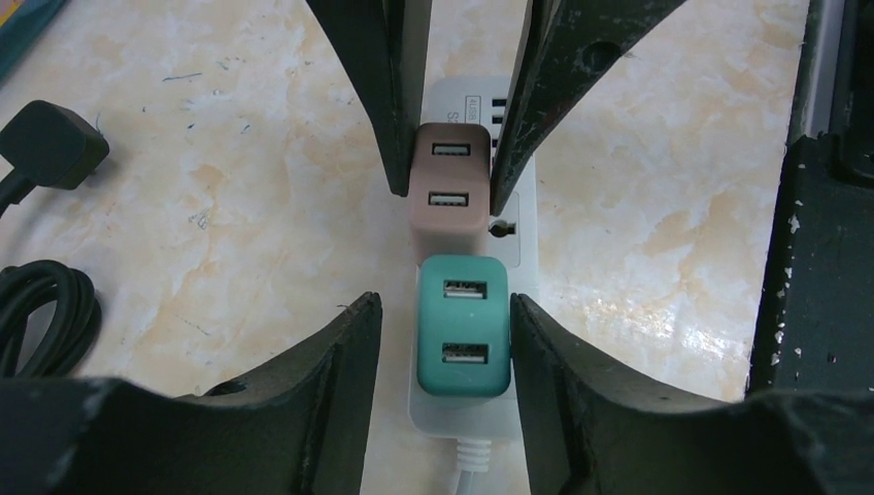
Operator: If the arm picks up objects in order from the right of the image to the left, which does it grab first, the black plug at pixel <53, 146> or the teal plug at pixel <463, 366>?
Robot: The teal plug
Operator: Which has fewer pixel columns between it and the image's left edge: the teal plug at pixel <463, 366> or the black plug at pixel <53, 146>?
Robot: The black plug
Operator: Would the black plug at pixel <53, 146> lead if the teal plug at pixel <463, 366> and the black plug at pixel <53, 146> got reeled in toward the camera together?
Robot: No
